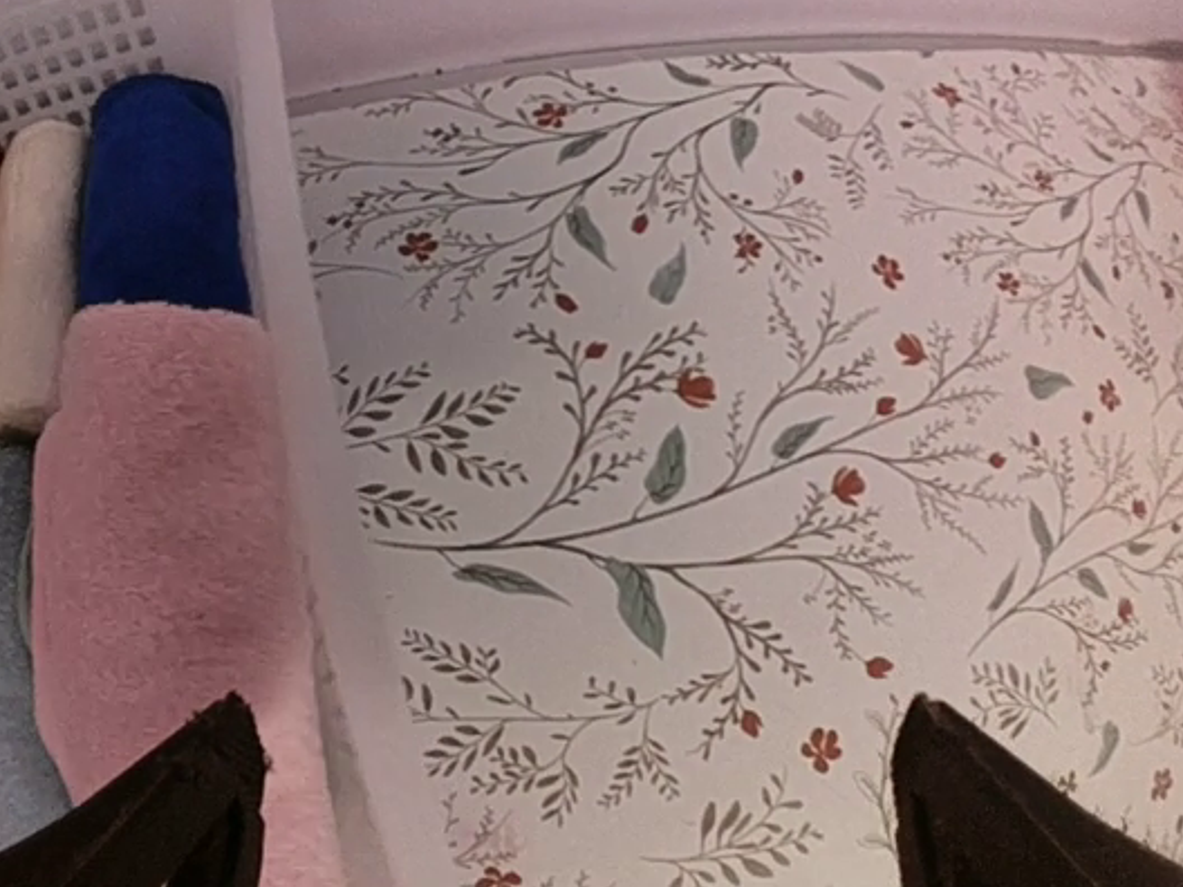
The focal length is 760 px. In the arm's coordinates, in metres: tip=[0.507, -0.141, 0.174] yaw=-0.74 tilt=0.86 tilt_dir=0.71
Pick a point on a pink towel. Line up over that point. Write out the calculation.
Pink towel: pixel (166, 565)
Where the gripper would land: (514, 706)
Offset right in the picture: about -0.086 m
Offset up in the picture: about 0.029 m
Picture right, in the arm's axes = (cos(yaw), sin(yaw)) = (cos(-0.74), sin(-0.74)) = (0.738, -0.674)
Picture up, in the arm's axes = (-sin(yaw), cos(yaw)) = (0.674, 0.738)
Move = offset right * picture right + offset up * picture up = -0.086 * (0.738, -0.674) + 0.029 * (0.674, 0.738) = (-0.044, 0.079) m
New position = tip + move = (0.507, -0.141) + (-0.044, 0.079) = (0.463, -0.062) m
Length of the move = sqrt((-0.044)^2 + 0.079^2) = 0.090 m
Already lined up (within 0.02 m)? 0.090 >= 0.02, so no
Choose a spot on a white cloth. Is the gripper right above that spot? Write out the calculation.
White cloth: pixel (36, 191)
Where the gripper would land: (514, 706)
Offset right in the picture: about -0.190 m
Offset up in the picture: about 0.162 m
Picture right, in the arm's axes = (cos(yaw), sin(yaw)) = (cos(-0.74), sin(-0.74)) = (0.738, -0.674)
Picture up, in the arm's axes = (-sin(yaw), cos(yaw)) = (0.674, 0.738)
Move = offset right * picture right + offset up * picture up = -0.190 * (0.738, -0.674) + 0.162 * (0.674, 0.738) = (-0.031, 0.248) m
New position = tip + move = (0.507, -0.141) + (-0.031, 0.248) = (0.476, 0.107) m
Length of the move = sqrt((-0.031)^2 + 0.248^2) = 0.250 m
Lined up (within 0.02 m)? 0.250 >= 0.02, so no
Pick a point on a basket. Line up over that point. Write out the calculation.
Basket: pixel (191, 16)
Where the gripper would land: (514, 706)
Offset right in the picture: about -0.136 m
Offset up in the picture: about 0.227 m
Picture right, in the arm's axes = (cos(yaw), sin(yaw)) = (cos(-0.74), sin(-0.74)) = (0.738, -0.674)
Picture up, in the arm's axes = (-sin(yaw), cos(yaw)) = (0.674, 0.738)
Move = offset right * picture right + offset up * picture up = -0.136 * (0.738, -0.674) + 0.227 * (0.674, 0.738) = (0.053, 0.259) m
New position = tip + move = (0.507, -0.141) + (0.053, 0.259) = (0.560, 0.118) m
Length of the move = sqrt(0.053^2 + 0.259^2) = 0.264 m
Already lined up (within 0.02 m)? 0.264 >= 0.02, so no
